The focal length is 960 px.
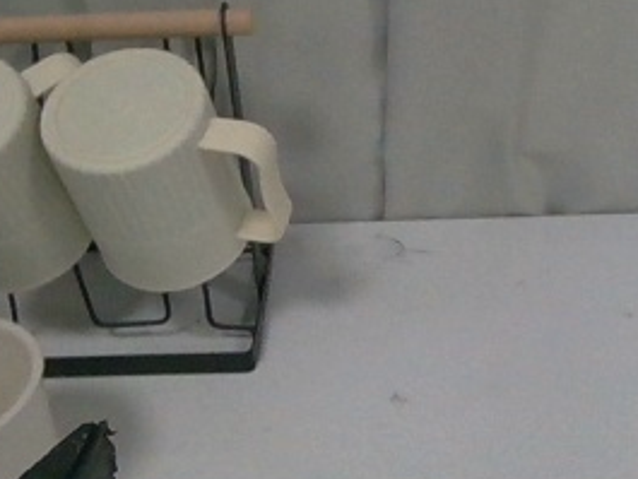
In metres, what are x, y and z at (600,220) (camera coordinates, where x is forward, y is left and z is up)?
(0.624, -0.187, 0.013)

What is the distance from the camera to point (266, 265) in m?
0.593

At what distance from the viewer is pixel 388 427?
1.564ft

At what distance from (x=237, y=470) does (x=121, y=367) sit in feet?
0.335

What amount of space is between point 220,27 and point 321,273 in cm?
17.9

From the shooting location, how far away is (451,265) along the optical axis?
0.591 m

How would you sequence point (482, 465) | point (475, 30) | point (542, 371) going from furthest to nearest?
1. point (475, 30)
2. point (542, 371)
3. point (482, 465)

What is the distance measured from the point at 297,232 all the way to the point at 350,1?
0.548ft

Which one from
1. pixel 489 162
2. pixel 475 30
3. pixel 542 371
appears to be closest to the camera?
pixel 542 371

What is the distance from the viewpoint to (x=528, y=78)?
0.559 m

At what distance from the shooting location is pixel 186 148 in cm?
42.2

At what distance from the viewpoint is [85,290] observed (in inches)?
20.74

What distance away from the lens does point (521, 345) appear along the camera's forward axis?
52.2 cm

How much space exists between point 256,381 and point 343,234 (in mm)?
149

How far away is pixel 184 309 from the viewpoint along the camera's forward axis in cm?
55.5

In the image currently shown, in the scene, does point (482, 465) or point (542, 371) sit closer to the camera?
point (482, 465)

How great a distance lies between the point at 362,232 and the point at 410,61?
12.9 cm

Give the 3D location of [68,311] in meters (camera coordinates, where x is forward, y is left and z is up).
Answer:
(0.562, 0.142, -0.041)

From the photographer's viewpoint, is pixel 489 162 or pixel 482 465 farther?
pixel 489 162

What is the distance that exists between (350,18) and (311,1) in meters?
0.024

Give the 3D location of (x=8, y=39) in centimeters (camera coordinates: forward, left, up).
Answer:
(48.6, 15.4, 10.0)

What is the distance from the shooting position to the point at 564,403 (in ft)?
1.578

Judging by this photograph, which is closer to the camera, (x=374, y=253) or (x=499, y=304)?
(x=499, y=304)
